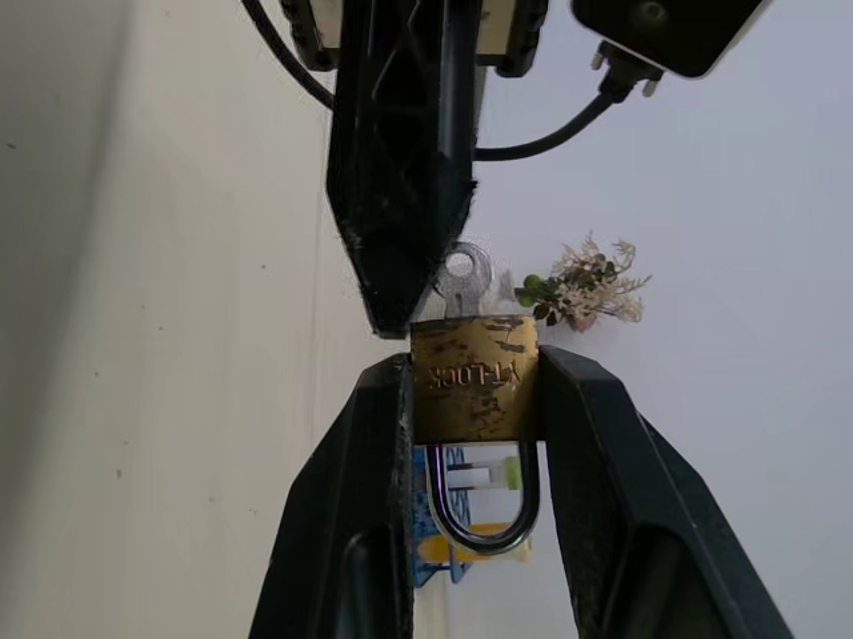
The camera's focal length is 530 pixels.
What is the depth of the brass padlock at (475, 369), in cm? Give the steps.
Real size: about 2.3 cm
Edge pixels: (473, 317), (478, 441)
Apparent size = sqrt((478 - 473)^2 + (441 - 317)^2) = 124 px
Distance from the camera = focal length * real size / apparent size = 530 * 2.3 / 124 = 9.8 cm
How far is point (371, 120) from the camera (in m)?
0.084
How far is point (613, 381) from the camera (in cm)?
8.1
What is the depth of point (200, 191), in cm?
26.5
